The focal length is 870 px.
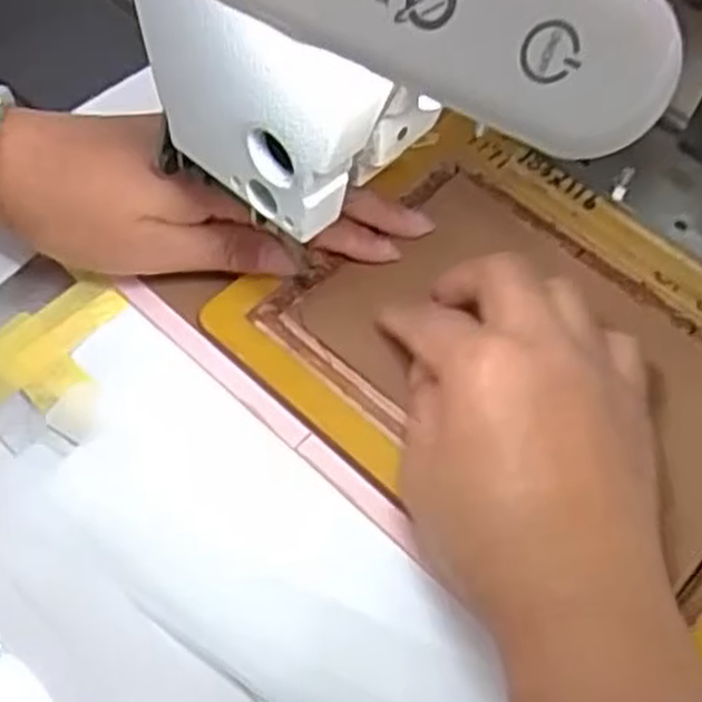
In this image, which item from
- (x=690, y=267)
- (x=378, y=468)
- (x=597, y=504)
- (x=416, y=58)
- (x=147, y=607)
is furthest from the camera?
(x=690, y=267)

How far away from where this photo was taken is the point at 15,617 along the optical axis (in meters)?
0.284

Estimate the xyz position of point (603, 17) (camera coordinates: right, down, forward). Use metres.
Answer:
(0.040, -0.053, 0.149)

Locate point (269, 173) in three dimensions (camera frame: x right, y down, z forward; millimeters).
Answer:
(-26, -54, 272)

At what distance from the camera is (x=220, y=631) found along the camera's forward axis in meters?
0.287

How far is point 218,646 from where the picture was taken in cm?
28.5

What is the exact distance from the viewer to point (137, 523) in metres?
0.303

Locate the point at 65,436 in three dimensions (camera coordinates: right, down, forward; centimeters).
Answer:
(-10.8, 3.2, 32.1)

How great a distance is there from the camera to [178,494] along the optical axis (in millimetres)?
312

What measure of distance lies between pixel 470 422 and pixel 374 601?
7.4 cm

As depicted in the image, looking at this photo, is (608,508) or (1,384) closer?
(608,508)

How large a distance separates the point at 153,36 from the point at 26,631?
19.6cm

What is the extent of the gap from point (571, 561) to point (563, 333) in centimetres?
8.1

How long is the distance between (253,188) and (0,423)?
13.5cm

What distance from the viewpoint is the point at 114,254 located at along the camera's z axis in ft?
1.111

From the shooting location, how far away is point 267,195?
11.05 inches

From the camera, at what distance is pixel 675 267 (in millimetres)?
382

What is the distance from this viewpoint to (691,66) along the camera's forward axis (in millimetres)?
397

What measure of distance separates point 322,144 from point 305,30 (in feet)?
0.261

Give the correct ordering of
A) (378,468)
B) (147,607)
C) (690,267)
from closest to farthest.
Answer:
(147,607) → (378,468) → (690,267)

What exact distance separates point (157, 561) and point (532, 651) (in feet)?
0.434

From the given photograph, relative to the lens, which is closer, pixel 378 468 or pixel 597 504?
pixel 597 504

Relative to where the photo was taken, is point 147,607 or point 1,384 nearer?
point 147,607
